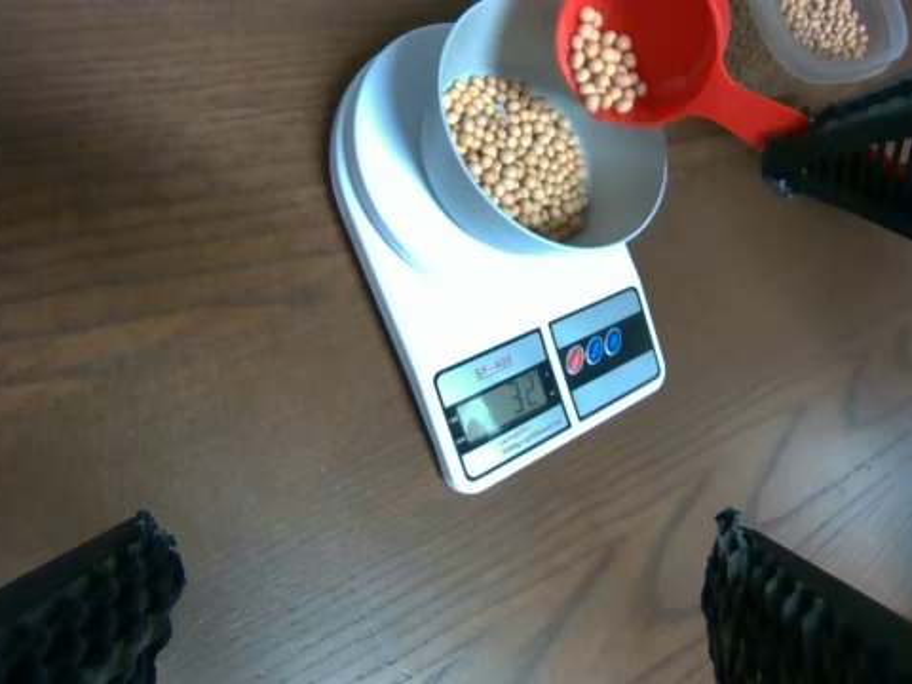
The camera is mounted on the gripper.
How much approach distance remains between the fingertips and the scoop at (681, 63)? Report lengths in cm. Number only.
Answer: 19.1
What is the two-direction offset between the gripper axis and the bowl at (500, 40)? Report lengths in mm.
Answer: right by 25, then up by 72
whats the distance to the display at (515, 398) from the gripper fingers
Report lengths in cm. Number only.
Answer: 22.0
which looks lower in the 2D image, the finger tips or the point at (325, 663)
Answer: the point at (325, 663)
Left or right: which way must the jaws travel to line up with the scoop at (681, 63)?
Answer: right
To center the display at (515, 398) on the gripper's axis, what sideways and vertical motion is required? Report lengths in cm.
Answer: right by 3.5, then down by 9.1
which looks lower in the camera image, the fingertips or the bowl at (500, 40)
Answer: the fingertips
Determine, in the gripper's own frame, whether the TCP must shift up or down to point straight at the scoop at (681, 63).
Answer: up
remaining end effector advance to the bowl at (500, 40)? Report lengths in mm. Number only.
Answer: 256
